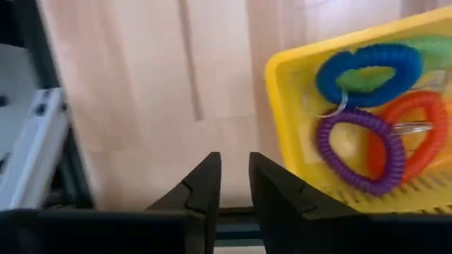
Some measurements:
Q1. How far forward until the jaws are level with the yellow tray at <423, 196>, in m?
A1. 0.021 m

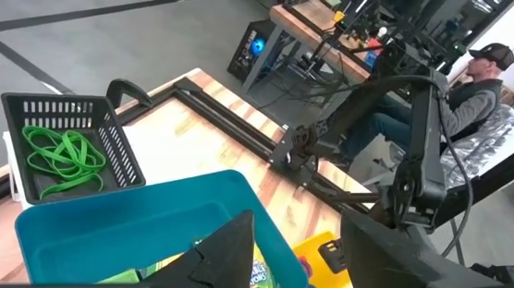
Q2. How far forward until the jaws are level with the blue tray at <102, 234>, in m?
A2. 0.197 m

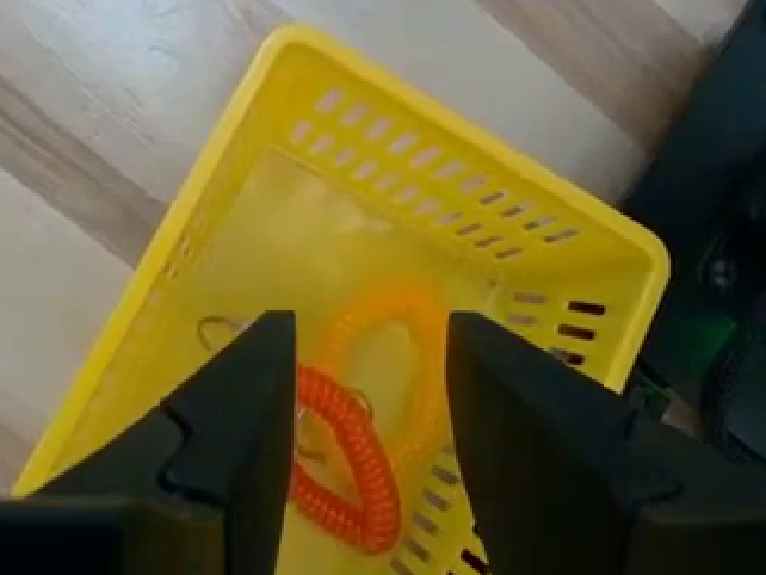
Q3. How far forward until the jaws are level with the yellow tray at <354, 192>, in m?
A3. 0.122 m

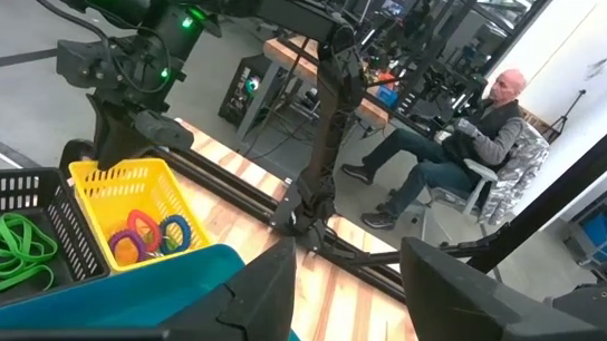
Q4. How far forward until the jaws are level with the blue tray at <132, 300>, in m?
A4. 0.208 m

